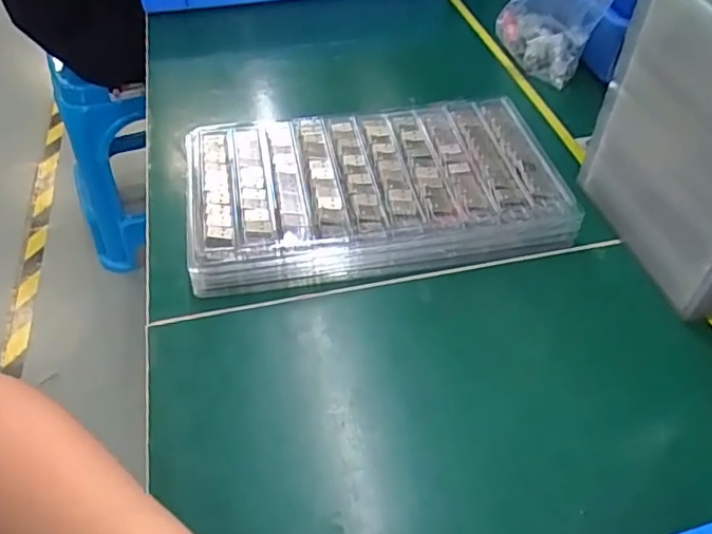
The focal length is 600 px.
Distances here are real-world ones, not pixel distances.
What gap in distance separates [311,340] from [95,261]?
50.32 inches

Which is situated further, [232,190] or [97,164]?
[97,164]

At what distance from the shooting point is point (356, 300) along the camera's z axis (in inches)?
17.54

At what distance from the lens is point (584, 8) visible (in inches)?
23.68

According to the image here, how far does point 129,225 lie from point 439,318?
1.190 m

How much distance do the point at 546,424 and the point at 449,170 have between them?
21.5 cm

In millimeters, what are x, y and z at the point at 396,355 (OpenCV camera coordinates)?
(27, 60, 407)

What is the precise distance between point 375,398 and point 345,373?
2.7cm

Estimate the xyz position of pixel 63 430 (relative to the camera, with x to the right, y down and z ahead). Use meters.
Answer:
(-0.140, 0.079, 0.290)

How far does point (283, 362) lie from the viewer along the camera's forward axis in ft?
1.324

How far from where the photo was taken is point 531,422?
1.238ft

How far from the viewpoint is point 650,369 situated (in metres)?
0.438

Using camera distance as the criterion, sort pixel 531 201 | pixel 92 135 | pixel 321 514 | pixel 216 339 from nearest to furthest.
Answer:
pixel 321 514
pixel 216 339
pixel 531 201
pixel 92 135

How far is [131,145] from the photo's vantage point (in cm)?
168.4

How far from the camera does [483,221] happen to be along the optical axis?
17.92 inches

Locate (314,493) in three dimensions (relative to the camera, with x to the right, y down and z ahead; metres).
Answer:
(-0.024, 0.129, 0.343)

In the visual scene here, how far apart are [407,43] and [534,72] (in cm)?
18.3

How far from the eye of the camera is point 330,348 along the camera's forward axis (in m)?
0.416

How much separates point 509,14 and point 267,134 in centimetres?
35.2

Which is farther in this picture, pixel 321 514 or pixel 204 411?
pixel 204 411

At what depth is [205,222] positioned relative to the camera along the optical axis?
0.452 meters

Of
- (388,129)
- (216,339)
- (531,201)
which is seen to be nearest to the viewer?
(216,339)
